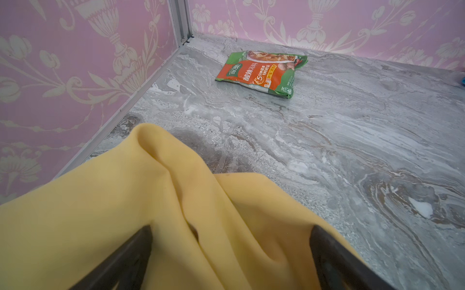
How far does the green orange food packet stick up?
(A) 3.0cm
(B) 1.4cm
(A)
